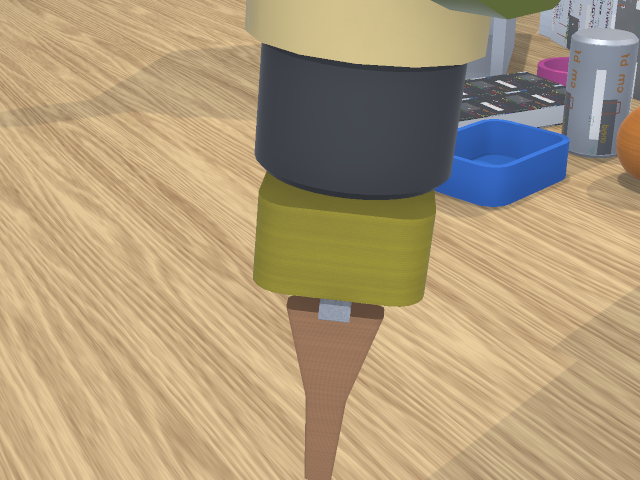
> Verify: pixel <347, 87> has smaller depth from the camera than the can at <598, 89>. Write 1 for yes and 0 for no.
1
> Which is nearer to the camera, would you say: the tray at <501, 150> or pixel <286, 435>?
Pixel <286, 435>.
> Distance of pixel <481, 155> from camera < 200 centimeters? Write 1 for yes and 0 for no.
1
